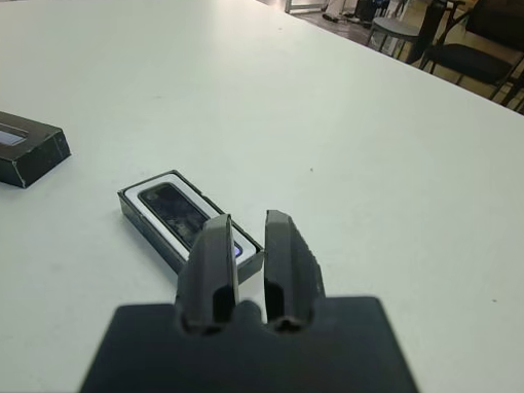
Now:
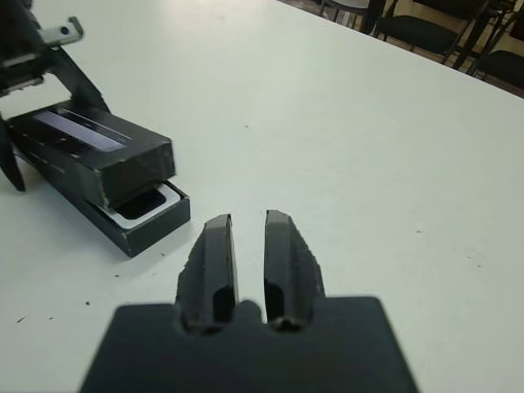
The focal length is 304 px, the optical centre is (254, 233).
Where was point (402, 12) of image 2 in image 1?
[453, 41]
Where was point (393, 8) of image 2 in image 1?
[444, 37]
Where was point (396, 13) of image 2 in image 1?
[447, 42]
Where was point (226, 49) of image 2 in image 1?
[285, 85]
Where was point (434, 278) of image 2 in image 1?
[506, 358]
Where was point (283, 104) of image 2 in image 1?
[342, 146]
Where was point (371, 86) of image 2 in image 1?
[432, 130]
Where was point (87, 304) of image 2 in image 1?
hidden
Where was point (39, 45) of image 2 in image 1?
moved
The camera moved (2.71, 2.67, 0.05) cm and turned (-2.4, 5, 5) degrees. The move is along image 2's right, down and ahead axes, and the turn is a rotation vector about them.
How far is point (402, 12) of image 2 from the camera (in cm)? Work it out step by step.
Match in image 1: (453, 41)
Lens distortion: small
Without the rotation = (453, 41) rotated by (2.4, -5, -5) degrees = (405, 17)
Shift in y = 17 - 12 = 5 px, too small to triangulate
Depth by eye ≈ 212.5 cm
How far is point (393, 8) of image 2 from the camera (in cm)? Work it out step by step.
Match in image 1: (444, 37)
Lens distortion: small
Without the rotation = (444, 37) rotated by (2.4, -5, -5) degrees = (396, 14)
Shift in y = 14 - 8 = 6 px, too small to triangulate
Depth by eye ≈ 206.4 cm
